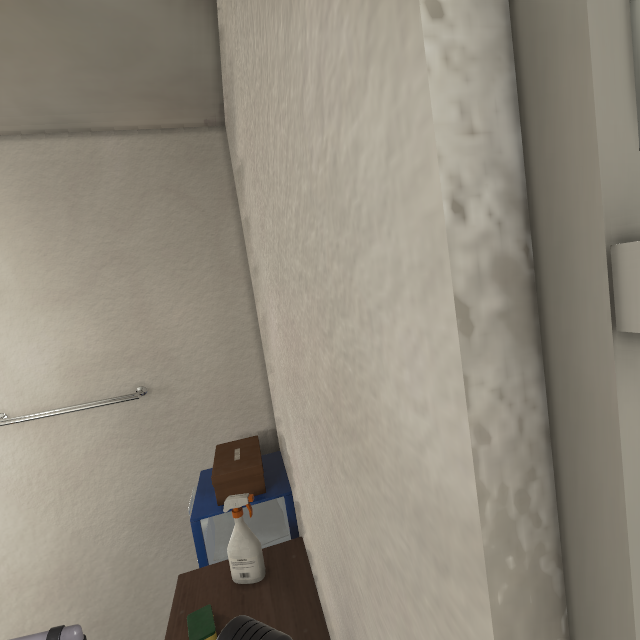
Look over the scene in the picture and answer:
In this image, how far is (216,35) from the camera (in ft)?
3.631

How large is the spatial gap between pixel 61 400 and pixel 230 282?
92.7 centimetres

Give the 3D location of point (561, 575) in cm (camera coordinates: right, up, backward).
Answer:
(11.2, -11.8, -16.1)

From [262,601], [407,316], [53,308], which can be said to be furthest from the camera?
[53,308]

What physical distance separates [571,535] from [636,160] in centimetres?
15.4

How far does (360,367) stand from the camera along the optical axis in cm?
27.3

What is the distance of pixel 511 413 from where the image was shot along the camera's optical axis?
15.0 cm

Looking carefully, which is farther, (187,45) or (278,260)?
(187,45)

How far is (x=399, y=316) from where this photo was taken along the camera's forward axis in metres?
0.191

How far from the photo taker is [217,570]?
113.3 centimetres

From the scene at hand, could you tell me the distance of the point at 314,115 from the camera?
10.98 inches

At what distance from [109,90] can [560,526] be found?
1.727m

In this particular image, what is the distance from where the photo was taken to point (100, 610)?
65.42 inches

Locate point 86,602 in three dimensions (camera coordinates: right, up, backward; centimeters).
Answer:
(-110.7, -133.9, -164.6)

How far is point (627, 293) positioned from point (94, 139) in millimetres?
1985

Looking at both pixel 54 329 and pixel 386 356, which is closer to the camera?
pixel 386 356

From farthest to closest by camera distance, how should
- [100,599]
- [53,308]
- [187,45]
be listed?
[100,599], [53,308], [187,45]

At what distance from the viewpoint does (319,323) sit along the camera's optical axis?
390mm

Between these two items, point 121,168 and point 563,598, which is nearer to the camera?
point 563,598

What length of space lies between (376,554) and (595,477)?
0.807ft

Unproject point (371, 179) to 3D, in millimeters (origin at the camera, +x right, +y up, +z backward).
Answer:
(29, 79, -196)

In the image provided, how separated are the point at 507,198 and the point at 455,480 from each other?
12.8cm

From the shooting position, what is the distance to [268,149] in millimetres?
533
